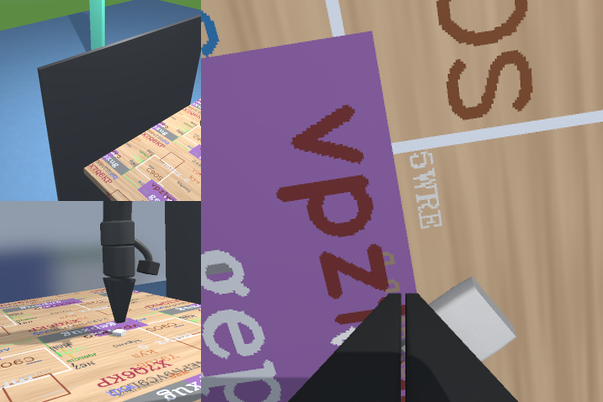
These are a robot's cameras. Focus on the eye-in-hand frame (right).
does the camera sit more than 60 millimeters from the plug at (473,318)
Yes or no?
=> Yes.
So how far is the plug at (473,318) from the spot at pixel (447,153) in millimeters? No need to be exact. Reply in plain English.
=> Measured in 3D, the distance from the plug at (473,318) to the spot at pixel (447,153) is 44 millimeters.
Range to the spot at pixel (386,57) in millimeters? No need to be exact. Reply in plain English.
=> Looking through the camera, the spot at pixel (386,57) is about 95 millimeters away.
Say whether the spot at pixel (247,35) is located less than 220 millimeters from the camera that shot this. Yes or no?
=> Yes.
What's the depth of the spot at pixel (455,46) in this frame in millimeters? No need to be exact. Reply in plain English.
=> From the lens, the spot at pixel (455,46) is about 94 millimeters away.
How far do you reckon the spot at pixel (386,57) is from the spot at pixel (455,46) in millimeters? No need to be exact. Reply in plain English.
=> Measured in 3D, the distance from the spot at pixel (386,57) to the spot at pixel (455,46) is 16 millimeters.
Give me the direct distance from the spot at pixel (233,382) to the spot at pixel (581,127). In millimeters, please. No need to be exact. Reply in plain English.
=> From the spot at pixel (233,382) to the spot at pixel (581,127) it is 120 millimeters.
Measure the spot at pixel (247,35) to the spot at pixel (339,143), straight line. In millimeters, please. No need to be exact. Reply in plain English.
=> A string stretched from the spot at pixel (247,35) to the spot at pixel (339,143) would measure 31 millimeters.
